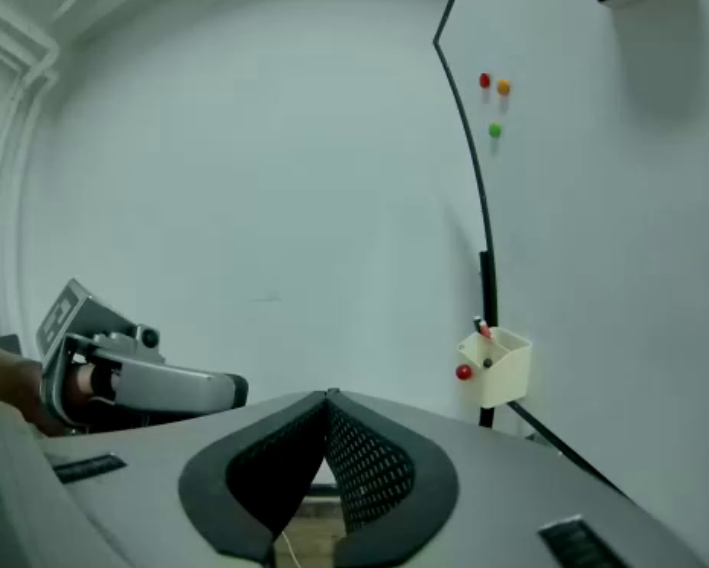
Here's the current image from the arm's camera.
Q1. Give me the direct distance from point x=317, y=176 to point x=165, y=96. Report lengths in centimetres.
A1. 91.0 centimetres or so.

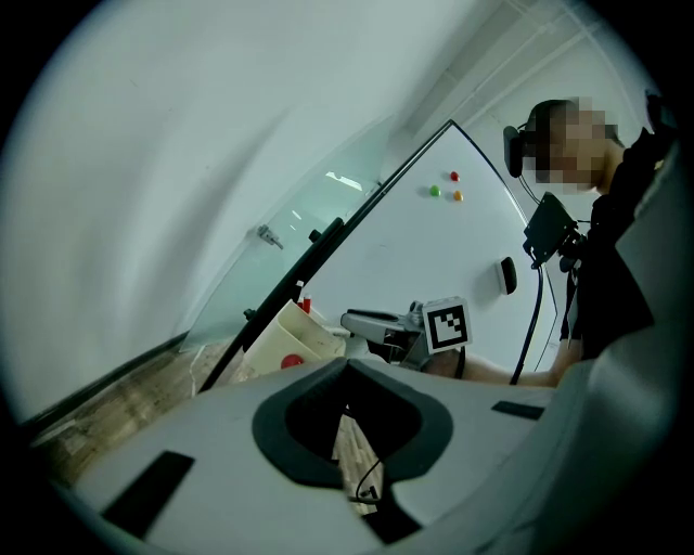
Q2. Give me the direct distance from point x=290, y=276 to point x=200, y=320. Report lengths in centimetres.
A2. 103.7 centimetres or so.

